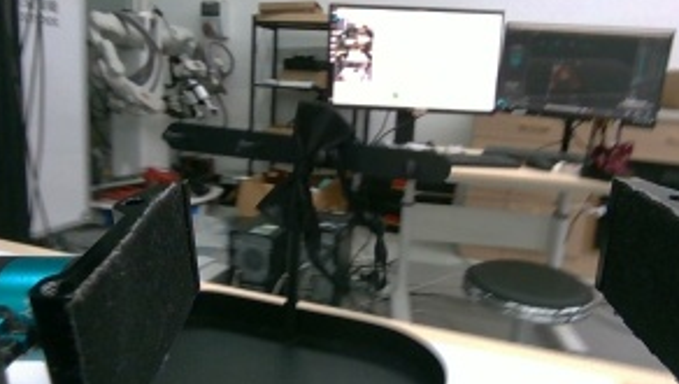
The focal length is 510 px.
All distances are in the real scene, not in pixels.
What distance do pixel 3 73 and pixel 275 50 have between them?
2.318m

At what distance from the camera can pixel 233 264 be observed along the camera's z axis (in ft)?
5.565

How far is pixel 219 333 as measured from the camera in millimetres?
474

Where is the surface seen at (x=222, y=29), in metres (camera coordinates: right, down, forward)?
(-0.801, -1.109, 3.430)

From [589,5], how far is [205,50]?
7.896ft

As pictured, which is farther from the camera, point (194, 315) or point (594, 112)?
point (594, 112)

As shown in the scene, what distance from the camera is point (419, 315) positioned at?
1992mm

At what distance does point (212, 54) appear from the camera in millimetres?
3474

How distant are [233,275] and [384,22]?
101.5cm

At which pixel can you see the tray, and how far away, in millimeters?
(317, 382), 413 millimeters

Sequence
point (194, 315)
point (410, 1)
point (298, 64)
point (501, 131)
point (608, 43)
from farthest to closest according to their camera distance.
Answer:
point (298, 64) → point (410, 1) → point (501, 131) → point (608, 43) → point (194, 315)

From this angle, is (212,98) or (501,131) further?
(212,98)

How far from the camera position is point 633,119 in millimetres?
1670

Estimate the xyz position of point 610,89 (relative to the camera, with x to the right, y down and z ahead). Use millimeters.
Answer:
(916, -347, 1693)

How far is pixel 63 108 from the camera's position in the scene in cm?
236.3

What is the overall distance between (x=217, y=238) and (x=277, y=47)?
1.435m

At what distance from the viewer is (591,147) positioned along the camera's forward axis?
1.572 metres

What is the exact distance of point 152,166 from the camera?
321.2cm
